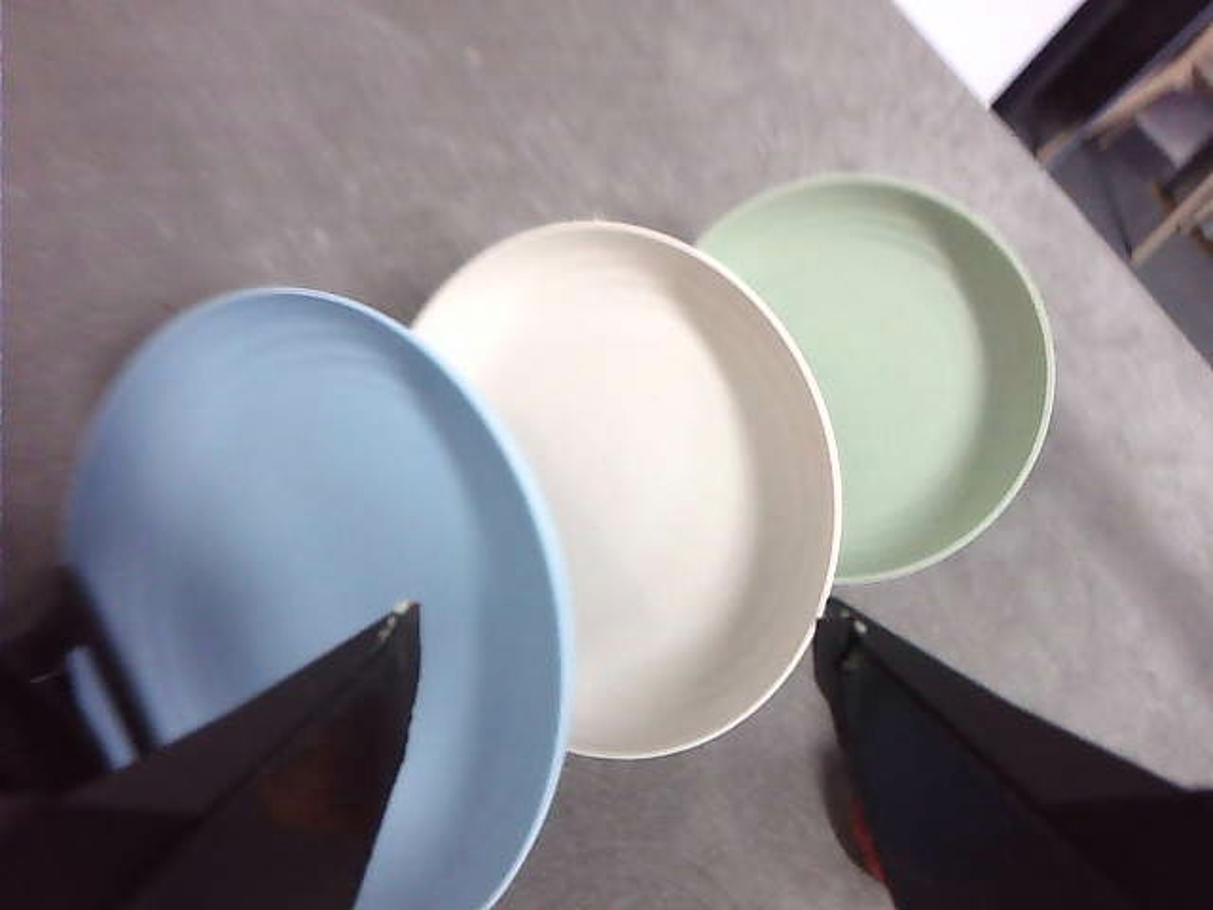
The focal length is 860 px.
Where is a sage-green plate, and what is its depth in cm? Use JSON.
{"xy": [912, 311], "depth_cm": 42.8}
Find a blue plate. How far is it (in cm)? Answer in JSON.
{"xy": [292, 474], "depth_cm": 27.9}
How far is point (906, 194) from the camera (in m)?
0.42
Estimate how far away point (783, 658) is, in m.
0.29
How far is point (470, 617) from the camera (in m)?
0.26
